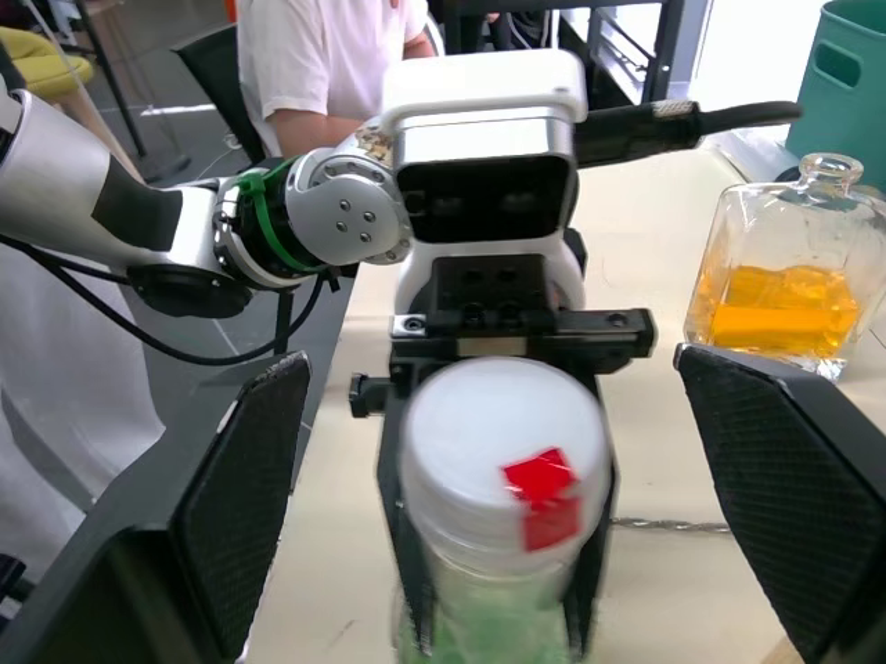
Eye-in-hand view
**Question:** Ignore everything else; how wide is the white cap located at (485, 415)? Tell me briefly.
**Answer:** In reality, the white cap located at (485, 415) is 3.5 cm wide.

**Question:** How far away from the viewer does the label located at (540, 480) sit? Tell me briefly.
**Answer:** Along the camera's viewing axis, the label located at (540, 480) is 8.2 cm out.

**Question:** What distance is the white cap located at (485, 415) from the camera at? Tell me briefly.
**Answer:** The depth of the white cap located at (485, 415) is 9.2 cm.

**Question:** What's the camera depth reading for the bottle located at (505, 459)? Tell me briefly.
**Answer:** Looking through the camera, the bottle located at (505, 459) is about 8.5 cm away.

